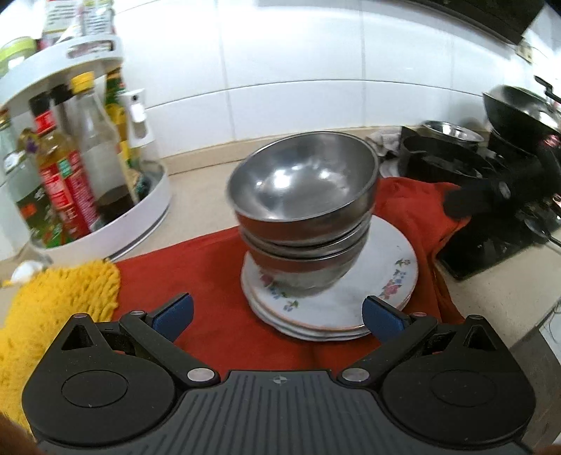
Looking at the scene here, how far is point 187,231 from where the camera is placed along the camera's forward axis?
1.155 feet

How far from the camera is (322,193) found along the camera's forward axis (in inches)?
7.91

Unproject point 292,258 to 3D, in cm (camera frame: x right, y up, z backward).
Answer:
(1.0, -1.4, -17.2)

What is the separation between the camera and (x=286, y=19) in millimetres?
421

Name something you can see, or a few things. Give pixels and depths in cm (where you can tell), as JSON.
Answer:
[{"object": "small steel bowl", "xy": [452, 131]}, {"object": "yellow shaggy mat", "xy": [59, 308], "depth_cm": 21.8}, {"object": "wok", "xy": [518, 116]}, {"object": "red cloth", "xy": [196, 266], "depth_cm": 28.3}]

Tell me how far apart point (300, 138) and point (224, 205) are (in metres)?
0.22

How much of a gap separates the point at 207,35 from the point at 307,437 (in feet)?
1.99

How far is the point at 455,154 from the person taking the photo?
1.502 feet

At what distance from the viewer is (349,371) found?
6.1 centimetres

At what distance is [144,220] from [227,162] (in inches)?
10.38

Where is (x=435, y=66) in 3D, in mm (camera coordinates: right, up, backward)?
(444, 481, -523)

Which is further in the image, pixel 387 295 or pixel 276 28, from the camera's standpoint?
pixel 276 28

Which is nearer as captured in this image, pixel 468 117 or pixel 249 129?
pixel 249 129

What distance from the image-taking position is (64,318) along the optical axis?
208mm

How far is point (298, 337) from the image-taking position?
0.20 m

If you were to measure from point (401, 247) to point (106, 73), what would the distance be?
0.51 metres

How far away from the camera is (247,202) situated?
0.19 meters

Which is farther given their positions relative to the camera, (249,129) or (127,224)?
(249,129)
